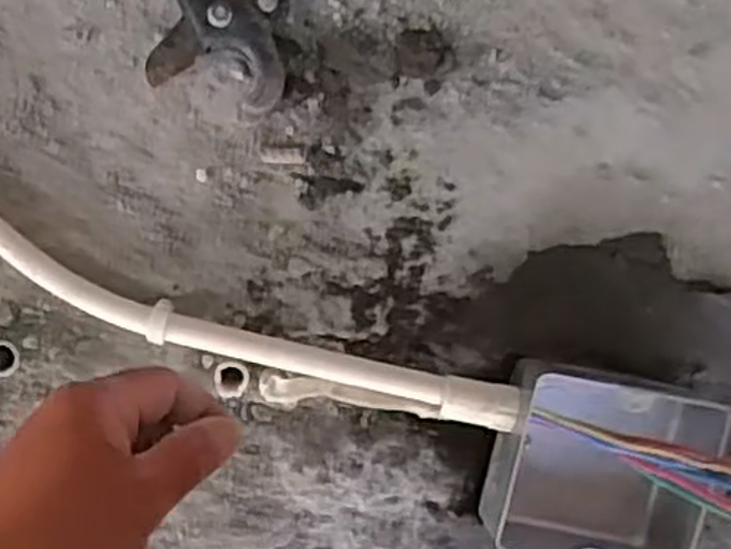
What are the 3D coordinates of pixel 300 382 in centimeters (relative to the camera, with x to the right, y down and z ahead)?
(-3.8, 6.2, 52.5)

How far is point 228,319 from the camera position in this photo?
52.9cm

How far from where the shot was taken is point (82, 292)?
50.6 cm

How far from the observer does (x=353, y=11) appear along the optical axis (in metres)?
0.543

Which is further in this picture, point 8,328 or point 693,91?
point 693,91

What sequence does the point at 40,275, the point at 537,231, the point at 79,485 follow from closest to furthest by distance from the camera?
the point at 79,485
the point at 40,275
the point at 537,231

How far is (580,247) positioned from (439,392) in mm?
120

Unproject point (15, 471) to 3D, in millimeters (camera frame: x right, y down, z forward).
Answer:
(-126, 71, 316)

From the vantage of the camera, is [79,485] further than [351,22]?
No

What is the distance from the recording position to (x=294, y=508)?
53.1cm

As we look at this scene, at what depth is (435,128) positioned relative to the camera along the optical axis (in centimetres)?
54.8

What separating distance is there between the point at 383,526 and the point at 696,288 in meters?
0.229

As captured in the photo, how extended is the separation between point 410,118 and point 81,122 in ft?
0.615

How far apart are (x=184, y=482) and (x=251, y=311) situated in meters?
0.190

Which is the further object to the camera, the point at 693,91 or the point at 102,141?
the point at 693,91

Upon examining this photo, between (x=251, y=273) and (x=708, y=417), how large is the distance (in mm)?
268

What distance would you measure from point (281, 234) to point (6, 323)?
166 millimetres

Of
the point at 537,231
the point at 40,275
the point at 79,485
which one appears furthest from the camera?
the point at 537,231

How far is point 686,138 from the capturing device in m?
0.568

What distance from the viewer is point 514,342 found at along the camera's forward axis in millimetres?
557

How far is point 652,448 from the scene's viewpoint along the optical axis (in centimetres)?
50.3

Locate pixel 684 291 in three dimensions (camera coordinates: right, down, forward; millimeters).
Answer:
(177, 11, 561)

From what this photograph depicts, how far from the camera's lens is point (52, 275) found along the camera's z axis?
0.504 meters
